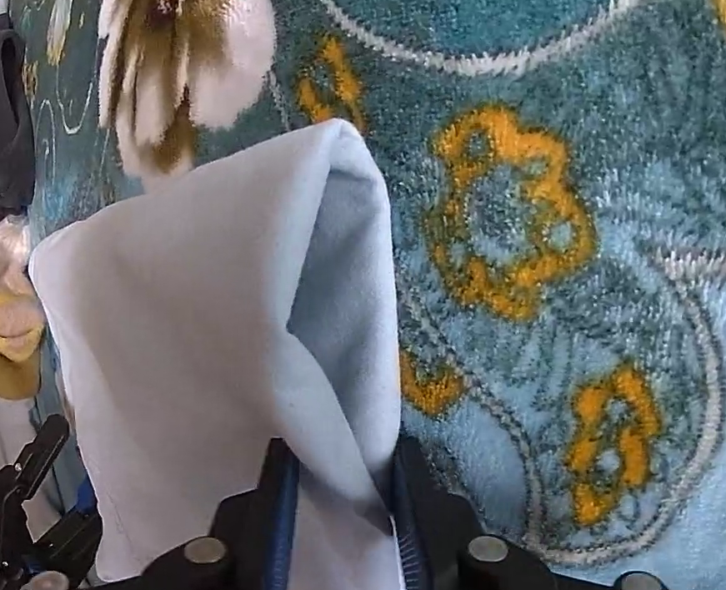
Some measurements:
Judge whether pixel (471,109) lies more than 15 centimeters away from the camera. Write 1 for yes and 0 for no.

0

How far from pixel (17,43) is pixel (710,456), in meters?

Around 0.527 meters.

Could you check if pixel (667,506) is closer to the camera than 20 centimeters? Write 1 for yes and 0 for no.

1

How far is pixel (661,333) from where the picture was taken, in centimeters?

Looks like 7.4 centimeters.

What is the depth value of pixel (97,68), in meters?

0.219 meters, roughly.

